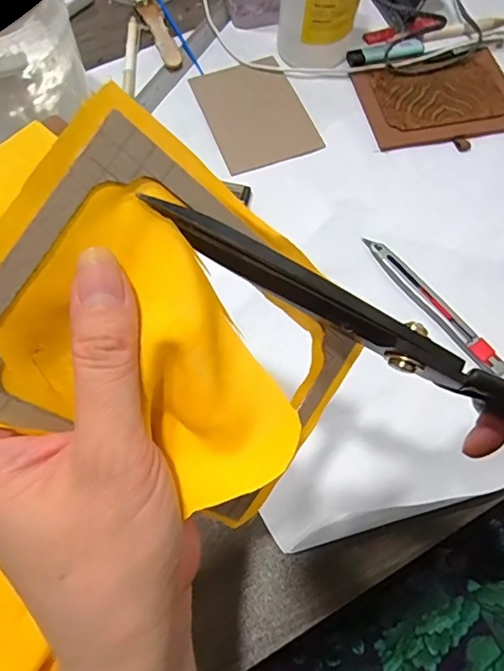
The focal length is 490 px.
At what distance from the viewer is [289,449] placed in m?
0.17

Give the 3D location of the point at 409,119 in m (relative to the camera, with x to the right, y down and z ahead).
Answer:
(0.154, -0.212, 0.480)

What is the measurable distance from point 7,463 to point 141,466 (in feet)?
0.13

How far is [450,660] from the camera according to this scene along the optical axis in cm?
24.6

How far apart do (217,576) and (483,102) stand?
0.49 metres

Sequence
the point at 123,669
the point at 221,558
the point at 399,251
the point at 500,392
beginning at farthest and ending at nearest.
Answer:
the point at 399,251 > the point at 221,558 > the point at 500,392 > the point at 123,669

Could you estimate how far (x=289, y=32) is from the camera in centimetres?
50.3

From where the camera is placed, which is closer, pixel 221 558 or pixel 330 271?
pixel 221 558

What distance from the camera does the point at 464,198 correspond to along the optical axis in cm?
45.6

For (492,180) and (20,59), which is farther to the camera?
(492,180)

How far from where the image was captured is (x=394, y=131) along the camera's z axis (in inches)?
18.82

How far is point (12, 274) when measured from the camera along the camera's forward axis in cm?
13.9

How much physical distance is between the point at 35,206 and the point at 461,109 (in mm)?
480

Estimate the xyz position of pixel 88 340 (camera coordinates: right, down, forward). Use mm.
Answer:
(-49, 1, 143)

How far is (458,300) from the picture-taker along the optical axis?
41.0 centimetres

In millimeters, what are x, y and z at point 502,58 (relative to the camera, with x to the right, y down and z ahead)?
(273, -304, 538)

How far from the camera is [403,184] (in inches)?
17.93

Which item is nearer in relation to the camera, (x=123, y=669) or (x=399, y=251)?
(x=123, y=669)

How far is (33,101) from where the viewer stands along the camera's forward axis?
15.47 inches

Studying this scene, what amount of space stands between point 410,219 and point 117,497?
38.2 centimetres

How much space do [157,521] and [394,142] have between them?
442 mm

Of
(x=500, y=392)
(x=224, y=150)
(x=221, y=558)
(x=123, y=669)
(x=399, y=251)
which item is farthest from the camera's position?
(x=224, y=150)

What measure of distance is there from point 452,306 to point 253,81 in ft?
1.01
